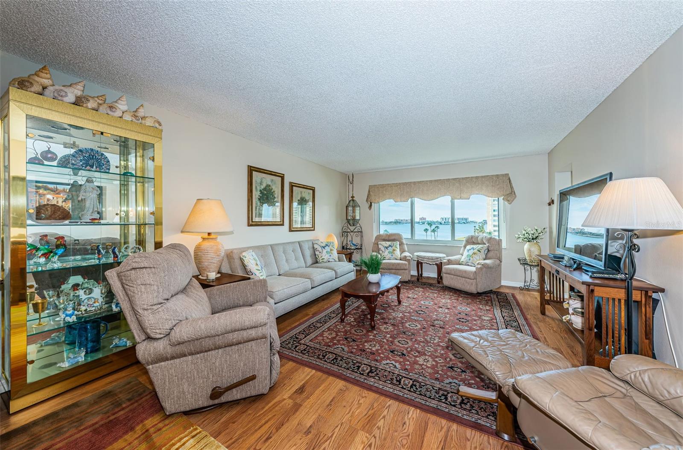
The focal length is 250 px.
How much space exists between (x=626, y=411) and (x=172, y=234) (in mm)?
3656

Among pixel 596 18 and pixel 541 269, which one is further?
pixel 541 269

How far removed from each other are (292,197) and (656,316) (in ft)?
14.4

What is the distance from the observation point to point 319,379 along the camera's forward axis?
6.46ft

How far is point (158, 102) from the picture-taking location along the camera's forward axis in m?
2.55

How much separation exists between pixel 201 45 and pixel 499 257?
4782mm

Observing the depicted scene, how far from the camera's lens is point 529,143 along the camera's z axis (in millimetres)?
3811

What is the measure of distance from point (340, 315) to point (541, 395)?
7.44 feet

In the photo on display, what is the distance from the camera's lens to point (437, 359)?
7.29 feet

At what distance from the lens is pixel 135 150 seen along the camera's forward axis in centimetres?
227

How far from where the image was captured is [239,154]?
3.60 m

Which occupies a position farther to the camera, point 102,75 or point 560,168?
point 560,168

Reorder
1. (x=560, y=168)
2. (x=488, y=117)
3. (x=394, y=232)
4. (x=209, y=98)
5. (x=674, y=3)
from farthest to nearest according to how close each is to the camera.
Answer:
(x=394, y=232) → (x=560, y=168) → (x=488, y=117) → (x=209, y=98) → (x=674, y=3)

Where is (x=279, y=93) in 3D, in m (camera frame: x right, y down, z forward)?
(-0.58, -1.23, 2.35)

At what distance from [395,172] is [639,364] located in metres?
4.87

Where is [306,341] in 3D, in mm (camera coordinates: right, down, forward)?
(-351, 1182, 2525)

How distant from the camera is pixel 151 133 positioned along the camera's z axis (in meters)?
2.26

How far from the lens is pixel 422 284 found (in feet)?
15.4

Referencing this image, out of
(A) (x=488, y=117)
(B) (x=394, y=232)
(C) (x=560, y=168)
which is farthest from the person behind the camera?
(B) (x=394, y=232)

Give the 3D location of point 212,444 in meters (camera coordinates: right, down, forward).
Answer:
(-0.72, 1.22, 1.39)

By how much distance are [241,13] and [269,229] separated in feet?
10.1

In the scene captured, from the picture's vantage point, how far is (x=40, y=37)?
1641 millimetres

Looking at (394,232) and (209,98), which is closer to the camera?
(209,98)
